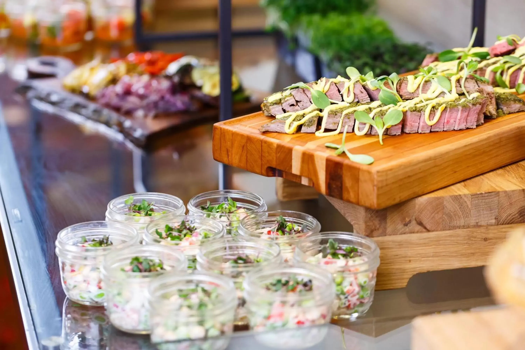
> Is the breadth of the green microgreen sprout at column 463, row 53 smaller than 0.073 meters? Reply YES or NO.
YES
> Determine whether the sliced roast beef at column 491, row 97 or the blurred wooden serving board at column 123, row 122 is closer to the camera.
The sliced roast beef
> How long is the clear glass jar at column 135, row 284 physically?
0.08 meters
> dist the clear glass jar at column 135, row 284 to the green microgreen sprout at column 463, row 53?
0.61 meters
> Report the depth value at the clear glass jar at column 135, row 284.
0.93 meters
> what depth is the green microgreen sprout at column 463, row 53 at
1.32 meters
